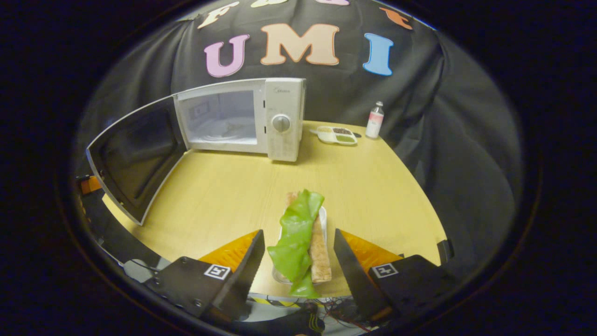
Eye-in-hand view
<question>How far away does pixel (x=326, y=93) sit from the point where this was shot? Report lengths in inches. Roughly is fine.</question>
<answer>24 inches</answer>
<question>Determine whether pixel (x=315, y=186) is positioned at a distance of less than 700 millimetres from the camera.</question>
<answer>yes</answer>
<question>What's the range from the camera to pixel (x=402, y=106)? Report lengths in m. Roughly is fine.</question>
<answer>0.59 metres</answer>
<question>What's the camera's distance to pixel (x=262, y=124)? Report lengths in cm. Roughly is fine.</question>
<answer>37 centimetres</answer>
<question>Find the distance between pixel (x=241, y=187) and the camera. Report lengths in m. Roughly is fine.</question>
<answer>0.33 metres</answer>
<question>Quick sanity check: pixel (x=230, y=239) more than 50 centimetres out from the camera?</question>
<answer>no</answer>
